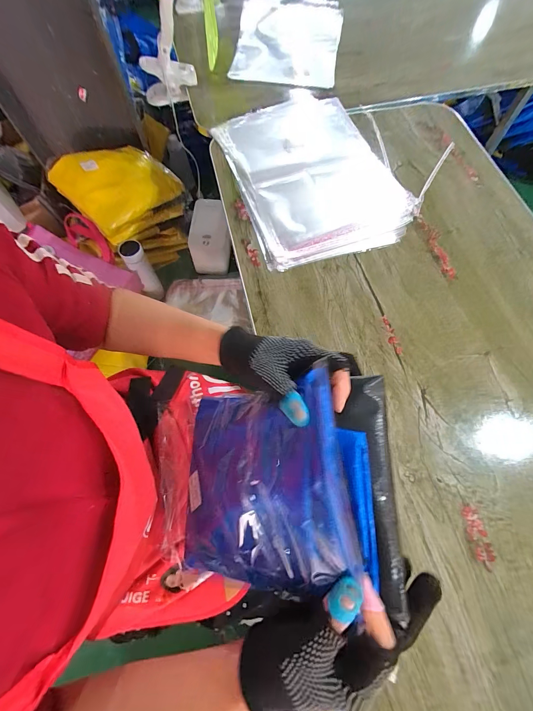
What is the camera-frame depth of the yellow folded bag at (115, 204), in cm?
83.7
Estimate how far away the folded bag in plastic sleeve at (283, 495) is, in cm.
31.0
